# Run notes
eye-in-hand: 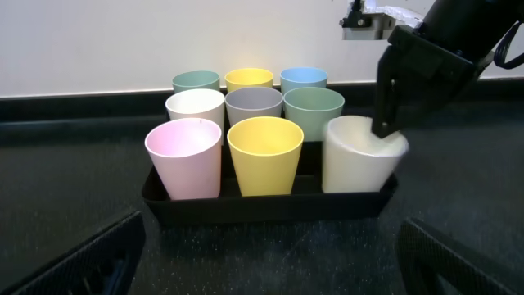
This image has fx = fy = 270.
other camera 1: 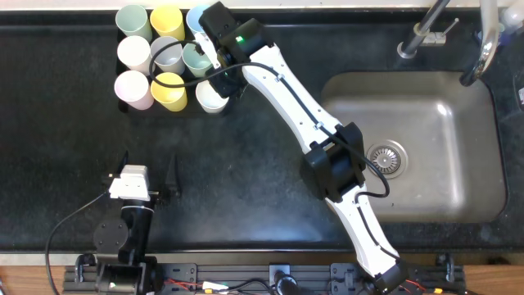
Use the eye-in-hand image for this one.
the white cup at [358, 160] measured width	7.5 cm
